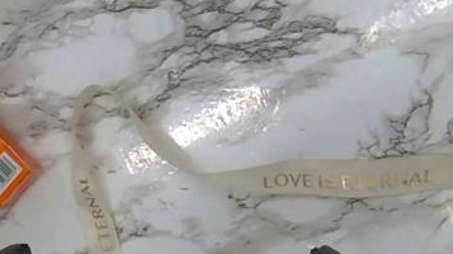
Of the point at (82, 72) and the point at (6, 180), the point at (6, 180) is higher.
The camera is 34.8 cm above the table.
